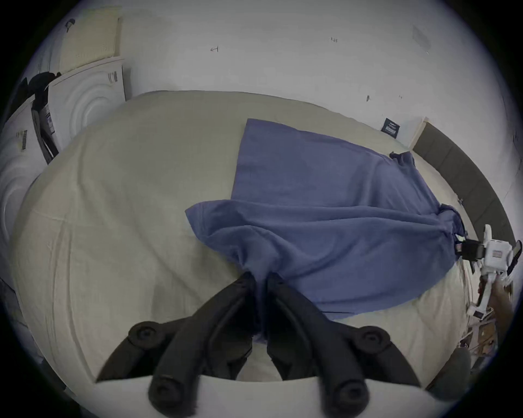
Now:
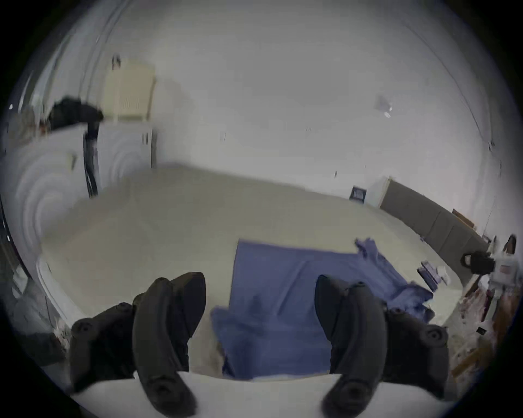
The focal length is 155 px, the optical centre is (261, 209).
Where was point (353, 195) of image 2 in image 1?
[385, 128]
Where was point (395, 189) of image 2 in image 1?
[431, 137]
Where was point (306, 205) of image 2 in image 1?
[340, 128]
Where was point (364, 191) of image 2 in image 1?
[397, 126]
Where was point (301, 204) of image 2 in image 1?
[334, 126]
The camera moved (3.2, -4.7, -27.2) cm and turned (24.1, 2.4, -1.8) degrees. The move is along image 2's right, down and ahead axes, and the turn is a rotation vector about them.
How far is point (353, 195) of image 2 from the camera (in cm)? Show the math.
Match in image 1: (385, 128)
Lens distortion: too large to triangulate
Depth by eye ≈ 129.1 cm
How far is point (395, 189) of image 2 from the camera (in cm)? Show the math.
Match in image 1: (431, 137)
Lens distortion: too large to triangulate
Depth by eye ≈ 105.3 cm
